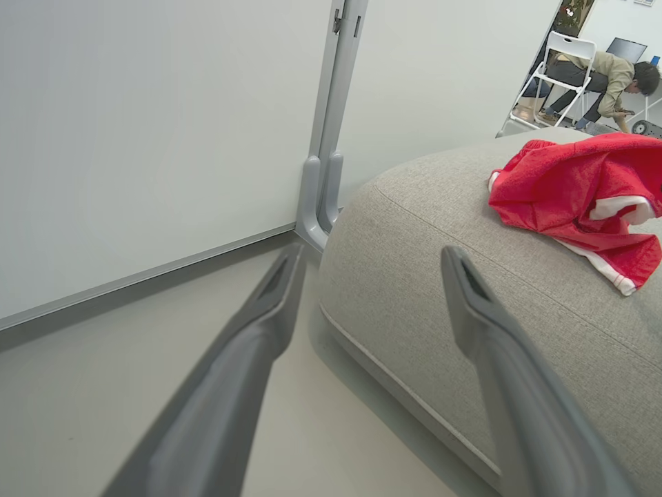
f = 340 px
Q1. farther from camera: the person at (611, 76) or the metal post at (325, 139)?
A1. The person, by depth.

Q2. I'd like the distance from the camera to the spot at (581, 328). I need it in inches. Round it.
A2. Maybe 12 inches.

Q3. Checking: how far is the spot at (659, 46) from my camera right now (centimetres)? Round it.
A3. 262 centimetres, roughly.

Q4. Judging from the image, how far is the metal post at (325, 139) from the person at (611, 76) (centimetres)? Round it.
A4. About 314 centimetres, straight-line.

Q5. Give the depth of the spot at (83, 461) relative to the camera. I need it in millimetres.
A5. Estimated at 430 millimetres.

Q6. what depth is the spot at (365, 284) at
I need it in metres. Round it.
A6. I'd estimate 0.44 metres.

